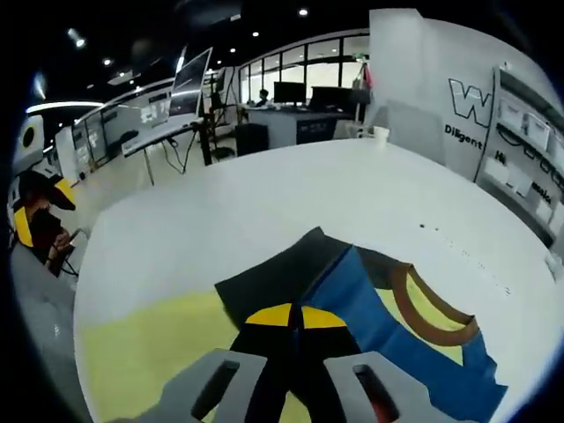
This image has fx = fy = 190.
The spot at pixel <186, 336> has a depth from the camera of 5.1 inches.
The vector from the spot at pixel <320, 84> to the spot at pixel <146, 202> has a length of 161.6 inches.
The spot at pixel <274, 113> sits 79.1 inches from the camera.
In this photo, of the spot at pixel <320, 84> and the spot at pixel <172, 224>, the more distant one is the spot at pixel <320, 84>.
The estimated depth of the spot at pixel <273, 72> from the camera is 156.0 inches.
